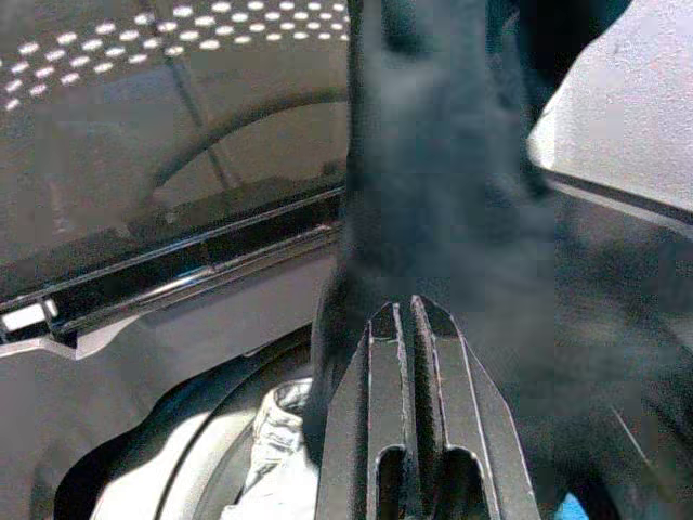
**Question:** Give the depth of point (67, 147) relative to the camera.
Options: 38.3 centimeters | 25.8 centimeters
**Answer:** 25.8 centimeters

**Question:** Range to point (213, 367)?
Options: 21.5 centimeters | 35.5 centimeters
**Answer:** 35.5 centimeters

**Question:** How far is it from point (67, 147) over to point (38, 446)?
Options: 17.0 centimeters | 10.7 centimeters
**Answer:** 17.0 centimeters

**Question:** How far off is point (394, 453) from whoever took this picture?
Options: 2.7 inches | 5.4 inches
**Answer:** 2.7 inches

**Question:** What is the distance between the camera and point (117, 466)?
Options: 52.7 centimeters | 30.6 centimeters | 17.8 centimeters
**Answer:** 30.6 centimeters

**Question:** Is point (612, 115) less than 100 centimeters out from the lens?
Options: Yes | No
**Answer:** Yes

